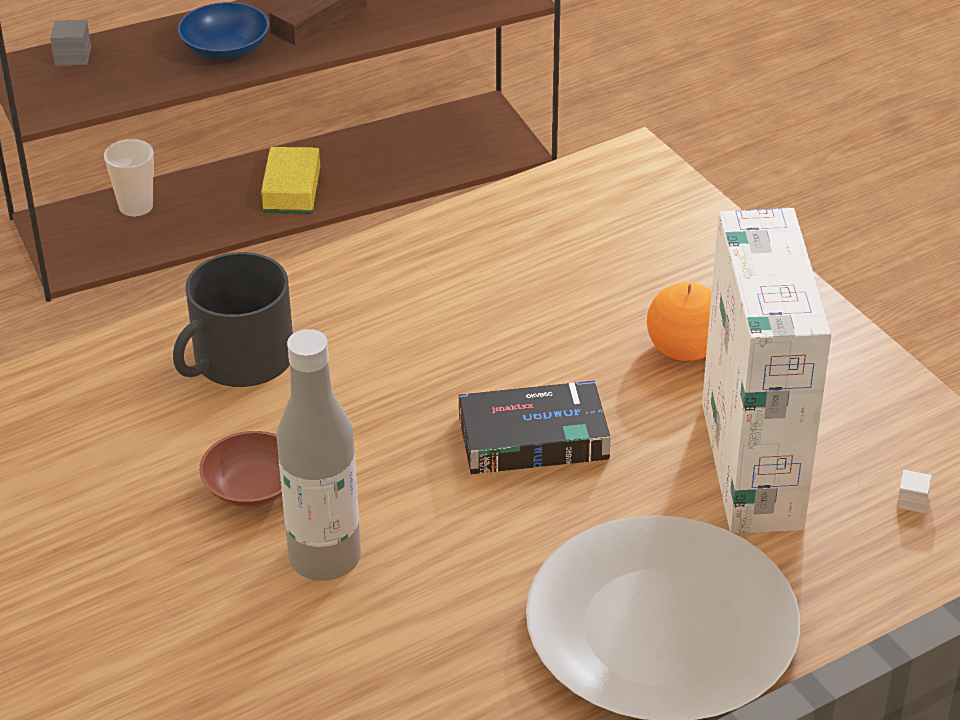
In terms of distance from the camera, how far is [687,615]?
1659mm

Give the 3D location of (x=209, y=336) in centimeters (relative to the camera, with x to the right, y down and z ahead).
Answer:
(-24.0, -2.1, 184.2)

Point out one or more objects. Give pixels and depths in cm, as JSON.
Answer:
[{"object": "block", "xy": [914, 491], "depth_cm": 173.5}, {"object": "plate", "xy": [663, 618], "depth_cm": 165.7}]

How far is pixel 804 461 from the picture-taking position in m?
1.681

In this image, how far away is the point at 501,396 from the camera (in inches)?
71.65

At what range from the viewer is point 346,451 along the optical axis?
161.9 cm

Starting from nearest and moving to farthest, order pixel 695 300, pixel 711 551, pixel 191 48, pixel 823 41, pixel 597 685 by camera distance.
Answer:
pixel 597 685, pixel 711 551, pixel 695 300, pixel 191 48, pixel 823 41

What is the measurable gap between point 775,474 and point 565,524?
7.17 inches

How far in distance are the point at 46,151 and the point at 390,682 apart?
1.771m

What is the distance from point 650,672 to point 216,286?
56.2cm

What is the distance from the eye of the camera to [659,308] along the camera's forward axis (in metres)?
1.865

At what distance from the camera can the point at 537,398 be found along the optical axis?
181.8cm

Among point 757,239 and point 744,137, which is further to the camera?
point 744,137

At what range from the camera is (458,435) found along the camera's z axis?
5.985 feet

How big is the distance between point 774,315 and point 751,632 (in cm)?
25.2

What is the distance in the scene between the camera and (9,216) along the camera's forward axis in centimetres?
305.0

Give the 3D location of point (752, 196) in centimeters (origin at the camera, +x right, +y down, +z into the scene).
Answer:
(40.4, -24.2, 308.5)

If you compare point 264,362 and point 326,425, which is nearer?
point 326,425
